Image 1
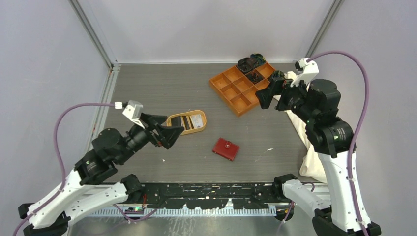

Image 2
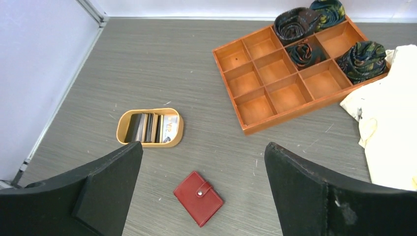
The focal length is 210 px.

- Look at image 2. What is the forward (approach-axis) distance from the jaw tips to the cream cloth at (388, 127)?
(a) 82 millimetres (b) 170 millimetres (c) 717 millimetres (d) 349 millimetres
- (b)
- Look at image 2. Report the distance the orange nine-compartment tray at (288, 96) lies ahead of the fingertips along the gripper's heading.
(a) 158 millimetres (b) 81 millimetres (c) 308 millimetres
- (c)
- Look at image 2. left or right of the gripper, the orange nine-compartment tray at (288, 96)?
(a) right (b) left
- (a)
